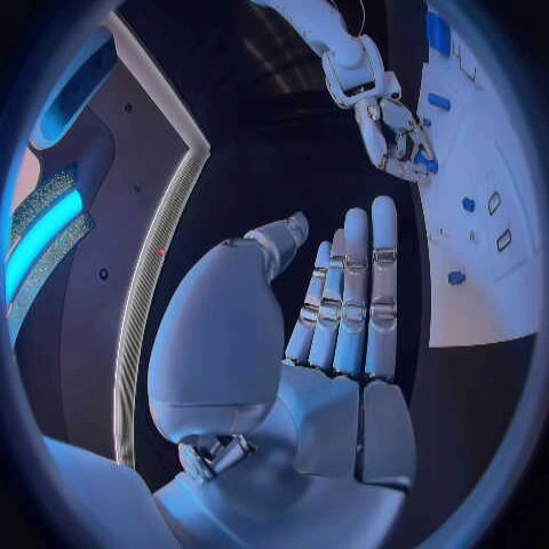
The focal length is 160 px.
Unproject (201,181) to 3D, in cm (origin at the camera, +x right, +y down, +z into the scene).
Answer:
(-82.2, -80.6, 145.4)

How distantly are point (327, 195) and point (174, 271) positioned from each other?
1.274 meters

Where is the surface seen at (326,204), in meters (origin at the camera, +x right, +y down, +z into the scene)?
(0.269, -0.303, 0.786)

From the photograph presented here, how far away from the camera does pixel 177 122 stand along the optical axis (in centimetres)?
125.0

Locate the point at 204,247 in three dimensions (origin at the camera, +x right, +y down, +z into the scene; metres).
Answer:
(-0.550, -0.156, 1.080)

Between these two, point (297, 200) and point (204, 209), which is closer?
point (297, 200)

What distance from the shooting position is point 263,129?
1.266m

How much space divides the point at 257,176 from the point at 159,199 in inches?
43.55

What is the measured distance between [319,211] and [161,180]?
163.5cm

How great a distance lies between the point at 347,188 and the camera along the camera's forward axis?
0.756m

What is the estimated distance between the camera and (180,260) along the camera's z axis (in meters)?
1.173

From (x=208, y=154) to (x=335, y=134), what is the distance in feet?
5.112

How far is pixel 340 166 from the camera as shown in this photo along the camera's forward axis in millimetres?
813

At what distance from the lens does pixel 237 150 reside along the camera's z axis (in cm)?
134.0

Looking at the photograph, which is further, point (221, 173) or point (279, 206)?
point (221, 173)

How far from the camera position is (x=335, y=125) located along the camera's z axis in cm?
92.4

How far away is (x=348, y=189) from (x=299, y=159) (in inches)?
16.20

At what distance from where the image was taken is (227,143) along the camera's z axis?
1.504 meters

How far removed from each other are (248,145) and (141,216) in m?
1.188

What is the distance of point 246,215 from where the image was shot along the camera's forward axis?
3.273 ft

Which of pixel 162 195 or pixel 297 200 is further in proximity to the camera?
pixel 162 195
